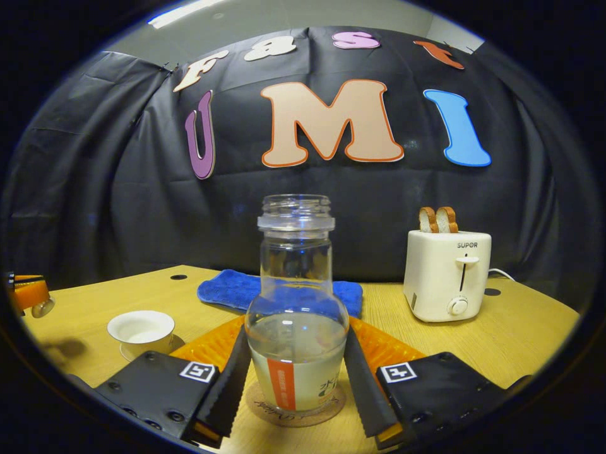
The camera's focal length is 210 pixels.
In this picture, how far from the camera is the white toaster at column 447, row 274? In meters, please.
~0.253 m

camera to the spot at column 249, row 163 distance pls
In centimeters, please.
~55.9 cm

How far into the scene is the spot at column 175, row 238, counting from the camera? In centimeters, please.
~62.5 cm

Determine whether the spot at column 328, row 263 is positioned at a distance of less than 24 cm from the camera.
yes

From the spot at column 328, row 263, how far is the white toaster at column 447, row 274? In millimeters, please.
~271 mm

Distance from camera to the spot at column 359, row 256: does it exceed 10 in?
yes

